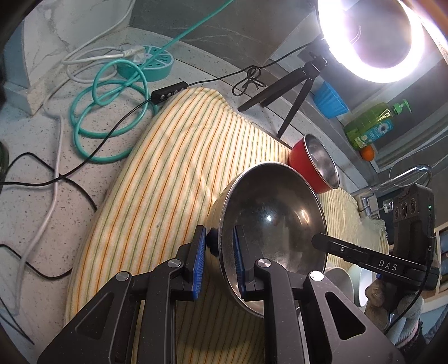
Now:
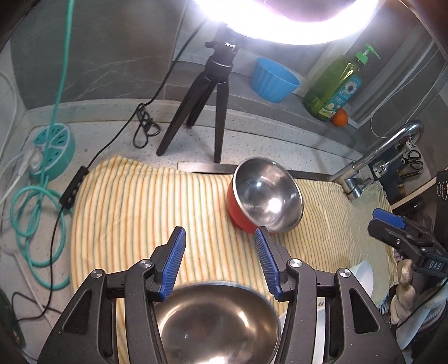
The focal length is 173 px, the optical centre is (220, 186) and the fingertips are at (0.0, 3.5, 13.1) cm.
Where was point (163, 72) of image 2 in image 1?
[266, 58]
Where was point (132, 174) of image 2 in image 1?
[224, 107]
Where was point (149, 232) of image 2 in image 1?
[232, 146]
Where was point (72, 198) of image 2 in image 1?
[165, 97]
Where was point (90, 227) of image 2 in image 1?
[182, 118]
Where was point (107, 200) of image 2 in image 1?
[203, 110]
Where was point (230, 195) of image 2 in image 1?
[298, 149]
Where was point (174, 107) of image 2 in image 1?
[259, 86]
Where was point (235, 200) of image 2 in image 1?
[304, 150]
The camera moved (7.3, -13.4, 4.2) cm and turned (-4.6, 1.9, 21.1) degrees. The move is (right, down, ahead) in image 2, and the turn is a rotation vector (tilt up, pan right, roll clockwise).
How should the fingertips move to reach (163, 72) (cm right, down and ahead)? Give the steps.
Same point in image 1: (266, 58)
Lens distortion: too large to triangulate
Depth ≈ 23.5 cm
Right of the camera ≈ -9.7 cm
Down from the camera ≈ -19.4 cm
From the fingertips = (right, down, depth) - fingertips = (-9.7, -19.4, 23.5) - (0.0, 3.5, 13.1) = (-9.7, -22.9, 10.4) cm
Between the fingers? no
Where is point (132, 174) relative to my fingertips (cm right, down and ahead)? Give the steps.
Same point in image 1: (224, 107)
Lens distortion: too large to triangulate
Depth ≈ 22.8 cm
Right of the camera ≈ -12.9 cm
Down from the camera ≈ -1.7 cm
From the fingertips = (right, down, depth) - fingertips = (-12.9, -1.7, 22.8) - (0.0, 3.5, 13.1) = (-12.9, -5.2, 9.7) cm
Between the fingers? no
